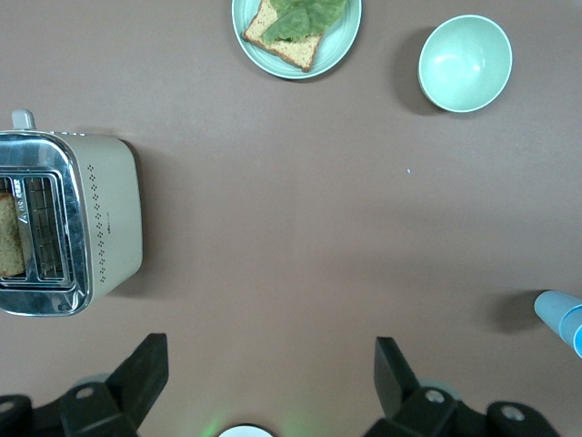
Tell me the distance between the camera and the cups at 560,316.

561 mm

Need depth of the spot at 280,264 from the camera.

640 mm

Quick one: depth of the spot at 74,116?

600 mm

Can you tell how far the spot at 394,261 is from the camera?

631 mm

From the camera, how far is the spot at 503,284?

632 mm

